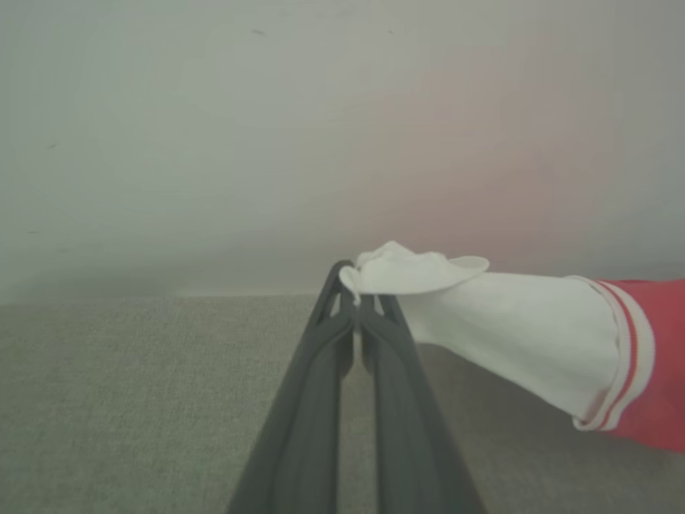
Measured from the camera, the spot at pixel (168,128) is 12.3 inches away.
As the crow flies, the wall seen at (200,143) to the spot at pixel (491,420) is 12.5 inches.
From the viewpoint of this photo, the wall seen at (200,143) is 12.7 inches away.
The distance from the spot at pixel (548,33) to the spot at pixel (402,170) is 6.8 inches.
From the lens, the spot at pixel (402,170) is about 13.8 inches away.
